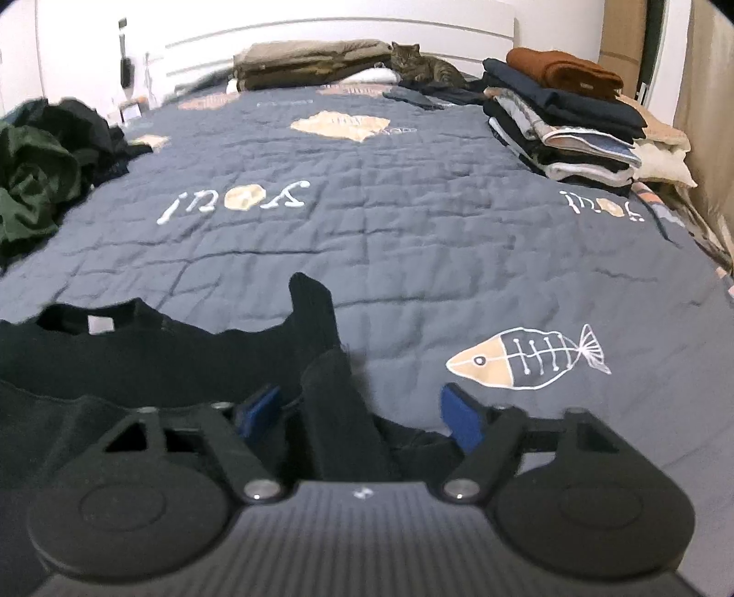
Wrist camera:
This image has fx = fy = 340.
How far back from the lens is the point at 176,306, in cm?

Approx. 27.9 centimeters

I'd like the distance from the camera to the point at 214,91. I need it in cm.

Approx. 115.8 centimeters

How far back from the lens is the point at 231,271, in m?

Approx. 0.313 meters

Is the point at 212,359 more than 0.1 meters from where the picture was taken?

Yes

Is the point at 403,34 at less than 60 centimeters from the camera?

No

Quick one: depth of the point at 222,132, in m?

Approx. 0.679 meters

